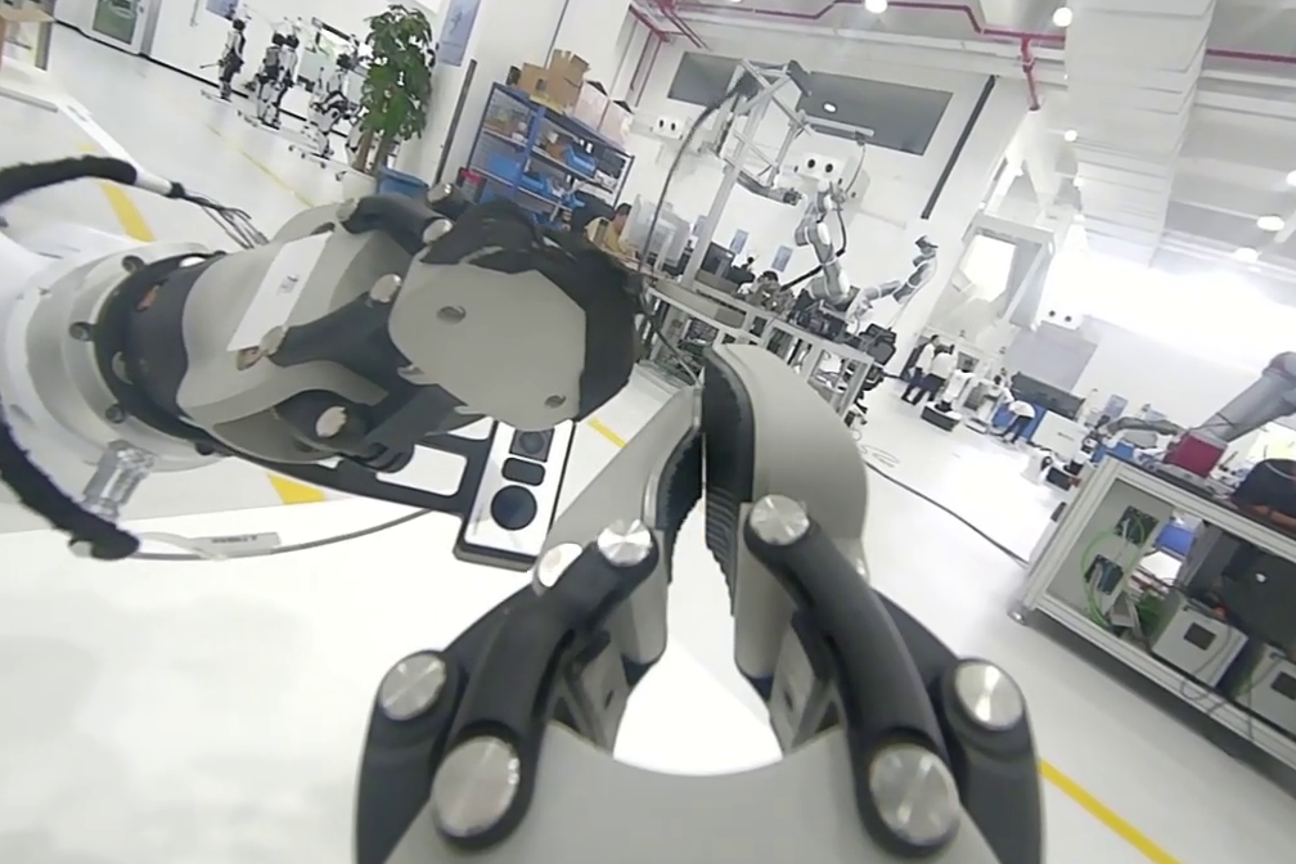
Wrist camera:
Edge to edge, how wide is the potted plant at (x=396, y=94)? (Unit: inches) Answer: 21.2 inches or so.
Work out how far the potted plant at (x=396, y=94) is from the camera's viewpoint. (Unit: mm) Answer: It's roughly 4778 millimetres from the lens.
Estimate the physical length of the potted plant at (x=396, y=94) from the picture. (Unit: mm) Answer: I'd put the potted plant at (x=396, y=94) at 1229 millimetres.
